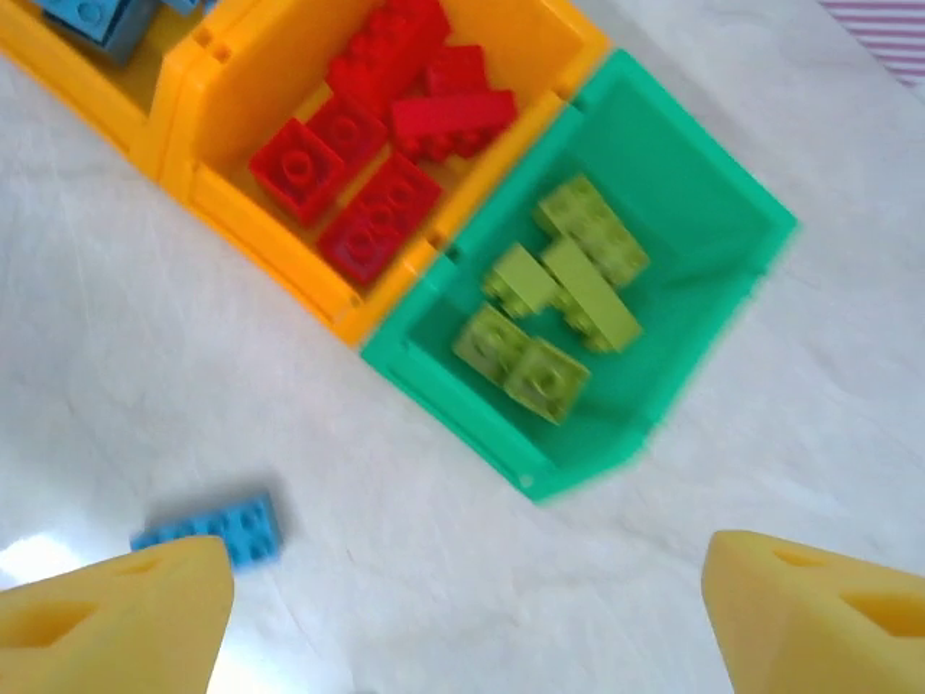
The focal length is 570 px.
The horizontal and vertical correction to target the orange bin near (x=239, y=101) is 3.9 inches left and 2.4 inches up.
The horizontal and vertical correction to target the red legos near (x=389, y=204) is 1.4 inches left and 0.4 inches up.
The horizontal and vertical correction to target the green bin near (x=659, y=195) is 4.2 inches right and 0.5 inches up.
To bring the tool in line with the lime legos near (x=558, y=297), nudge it right.
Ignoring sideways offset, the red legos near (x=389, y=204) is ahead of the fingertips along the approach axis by 8.8 inches.
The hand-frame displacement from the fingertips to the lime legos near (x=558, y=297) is 2.0 inches right, 1.3 inches down and 8.3 inches forward.
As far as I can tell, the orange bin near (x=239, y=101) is 9.8 inches from the camera.
